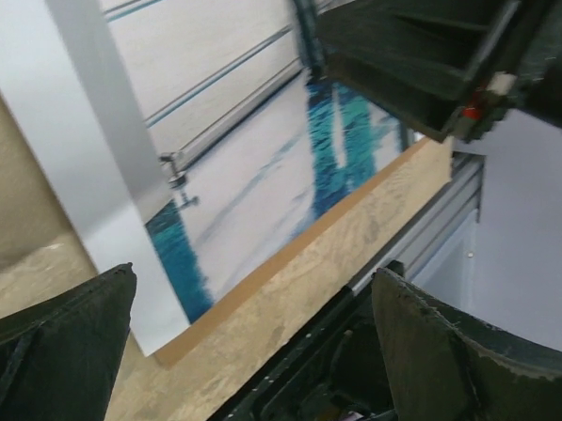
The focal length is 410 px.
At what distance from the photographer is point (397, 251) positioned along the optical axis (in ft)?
1.299

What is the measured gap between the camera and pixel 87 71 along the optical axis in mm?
155

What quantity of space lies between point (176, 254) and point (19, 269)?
0.231 ft

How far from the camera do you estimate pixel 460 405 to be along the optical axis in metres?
0.080

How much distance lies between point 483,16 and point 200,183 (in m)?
0.150

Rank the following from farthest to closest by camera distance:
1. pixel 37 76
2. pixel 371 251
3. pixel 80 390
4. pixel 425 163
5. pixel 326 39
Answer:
pixel 425 163 → pixel 371 251 → pixel 326 39 → pixel 37 76 → pixel 80 390

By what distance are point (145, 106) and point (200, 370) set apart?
0.519 feet

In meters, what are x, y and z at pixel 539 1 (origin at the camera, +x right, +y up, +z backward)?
(0.109, 0.088, -0.169)

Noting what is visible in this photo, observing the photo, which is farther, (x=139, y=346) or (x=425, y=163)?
(x=425, y=163)

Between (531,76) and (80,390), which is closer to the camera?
(80,390)

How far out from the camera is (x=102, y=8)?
0.501 feet

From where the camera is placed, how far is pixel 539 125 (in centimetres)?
43.0

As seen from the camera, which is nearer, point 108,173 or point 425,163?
point 108,173

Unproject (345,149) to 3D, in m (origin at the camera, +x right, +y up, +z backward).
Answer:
(0.045, 0.043, -0.286)

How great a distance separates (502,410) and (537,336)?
2.009 feet

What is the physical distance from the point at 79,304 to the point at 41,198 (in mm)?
74

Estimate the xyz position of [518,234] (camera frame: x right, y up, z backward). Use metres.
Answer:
(0.300, -0.030, -0.513)

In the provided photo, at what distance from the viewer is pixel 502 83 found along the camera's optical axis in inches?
6.86

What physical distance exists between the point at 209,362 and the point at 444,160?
1.029 feet

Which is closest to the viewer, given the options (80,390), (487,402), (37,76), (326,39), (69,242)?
(487,402)

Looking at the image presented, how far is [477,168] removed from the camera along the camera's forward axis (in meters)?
0.500

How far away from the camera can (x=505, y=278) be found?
558 mm

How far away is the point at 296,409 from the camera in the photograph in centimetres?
32.8
